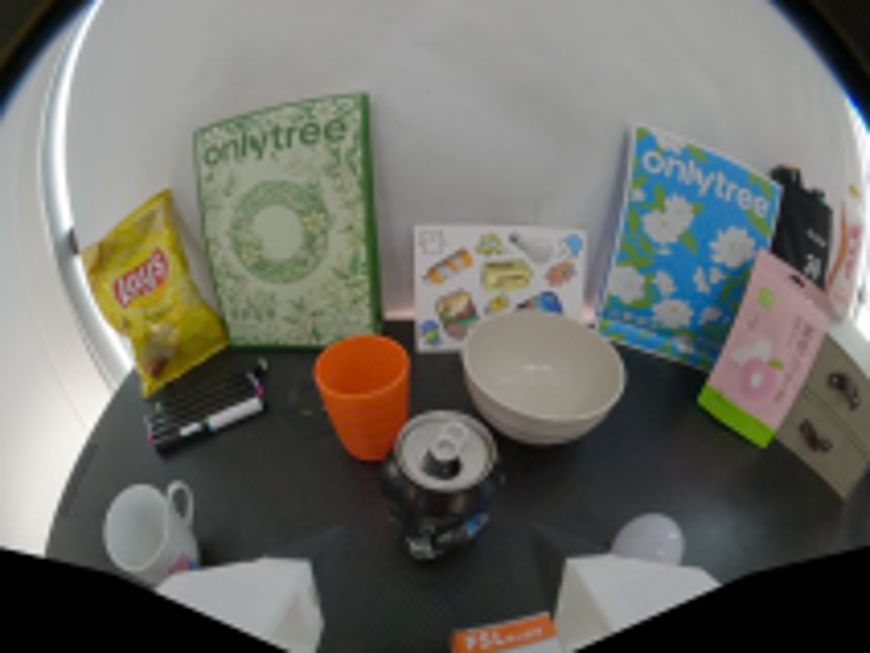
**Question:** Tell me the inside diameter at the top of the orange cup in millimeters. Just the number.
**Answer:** 66

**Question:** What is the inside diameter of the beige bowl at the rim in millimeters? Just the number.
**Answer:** 138

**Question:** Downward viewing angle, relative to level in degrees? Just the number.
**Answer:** 35

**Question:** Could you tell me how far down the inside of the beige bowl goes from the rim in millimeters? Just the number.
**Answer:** 66

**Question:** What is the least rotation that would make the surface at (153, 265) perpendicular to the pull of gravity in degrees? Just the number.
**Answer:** 64

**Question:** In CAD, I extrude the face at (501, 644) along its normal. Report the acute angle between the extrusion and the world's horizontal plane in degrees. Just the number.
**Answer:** 88

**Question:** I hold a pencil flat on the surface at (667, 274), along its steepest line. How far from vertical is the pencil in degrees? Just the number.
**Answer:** 2

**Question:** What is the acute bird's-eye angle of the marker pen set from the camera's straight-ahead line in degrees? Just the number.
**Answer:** 61

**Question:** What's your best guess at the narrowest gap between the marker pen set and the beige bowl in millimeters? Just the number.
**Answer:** 207

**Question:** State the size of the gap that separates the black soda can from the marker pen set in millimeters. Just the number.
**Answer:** 195

